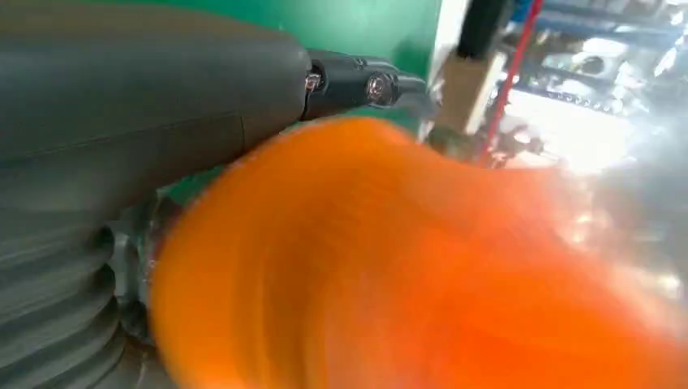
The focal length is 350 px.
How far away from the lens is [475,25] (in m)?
1.076
